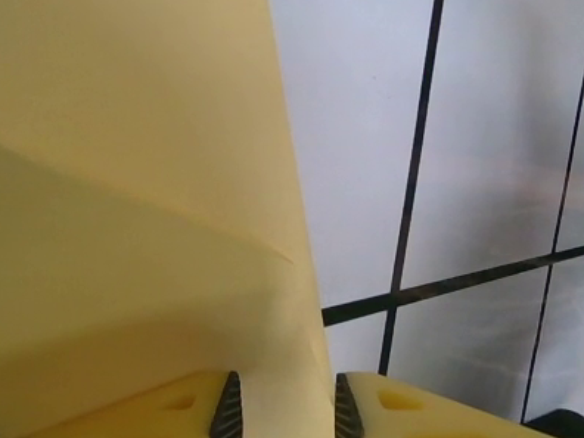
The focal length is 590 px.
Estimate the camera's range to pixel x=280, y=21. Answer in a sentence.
Relative to the camera, pixel x=280, y=21 sits at a depth of 9.0 centimetres.
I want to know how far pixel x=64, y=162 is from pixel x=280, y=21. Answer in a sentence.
The distance of pixel x=64, y=162 from pixel x=280, y=21 is about 4.1 centimetres.
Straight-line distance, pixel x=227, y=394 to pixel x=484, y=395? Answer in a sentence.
The Euclidean distance from pixel x=227, y=394 to pixel x=484, y=395 measures 12.4 centimetres.
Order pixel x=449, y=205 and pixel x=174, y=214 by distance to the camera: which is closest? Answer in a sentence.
Out of pixel x=449, y=205 and pixel x=174, y=214, closest to the camera is pixel x=174, y=214.
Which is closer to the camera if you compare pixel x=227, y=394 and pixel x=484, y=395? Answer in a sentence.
Of pixel x=227, y=394 and pixel x=484, y=395, the lower depth value goes to pixel x=227, y=394.
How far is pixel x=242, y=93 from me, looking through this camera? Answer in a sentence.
The z-distance from the camera to pixel x=242, y=93 is 8.6 centimetres.
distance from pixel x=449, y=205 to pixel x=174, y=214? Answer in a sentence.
As the crow flies, pixel x=449, y=205 to pixel x=174, y=214 is 8.2 centimetres.
